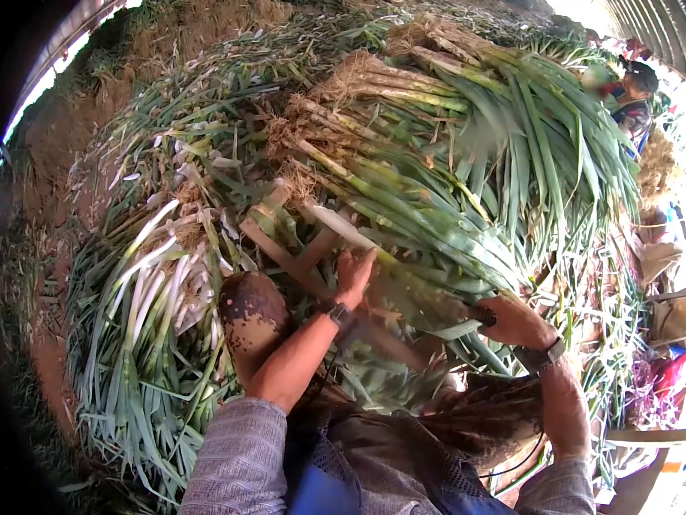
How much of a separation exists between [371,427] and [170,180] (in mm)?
1064

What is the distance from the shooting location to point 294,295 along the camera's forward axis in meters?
0.85

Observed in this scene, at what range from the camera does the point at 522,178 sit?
0.50m

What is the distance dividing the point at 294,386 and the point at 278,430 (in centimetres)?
10.2

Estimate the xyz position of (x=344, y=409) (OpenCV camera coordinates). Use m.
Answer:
(-0.006, 0.263, 0.405)

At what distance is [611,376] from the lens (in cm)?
65.4

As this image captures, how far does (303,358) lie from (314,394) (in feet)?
0.35

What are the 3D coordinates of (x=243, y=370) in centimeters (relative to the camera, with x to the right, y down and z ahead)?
(-17.3, 18.5, 39.4)

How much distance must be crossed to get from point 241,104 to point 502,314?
138.1 cm

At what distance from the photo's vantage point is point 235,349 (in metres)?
0.40

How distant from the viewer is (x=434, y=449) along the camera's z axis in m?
0.29

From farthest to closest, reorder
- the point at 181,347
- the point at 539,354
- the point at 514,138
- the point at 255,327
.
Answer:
the point at 181,347
the point at 514,138
the point at 255,327
the point at 539,354

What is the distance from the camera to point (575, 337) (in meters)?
0.80

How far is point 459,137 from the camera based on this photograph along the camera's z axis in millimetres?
542

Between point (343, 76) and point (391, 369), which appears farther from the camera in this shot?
point (391, 369)

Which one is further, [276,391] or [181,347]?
[181,347]

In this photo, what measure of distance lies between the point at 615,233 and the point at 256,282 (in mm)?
2160

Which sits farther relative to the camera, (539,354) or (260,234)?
(260,234)

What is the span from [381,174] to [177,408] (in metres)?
0.83

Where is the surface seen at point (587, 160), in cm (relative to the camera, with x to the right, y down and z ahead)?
(51.9, -22.3, 35.6)

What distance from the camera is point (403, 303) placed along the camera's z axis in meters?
0.54

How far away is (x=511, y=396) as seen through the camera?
361 mm

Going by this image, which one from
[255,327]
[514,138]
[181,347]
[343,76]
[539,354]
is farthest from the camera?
[181,347]
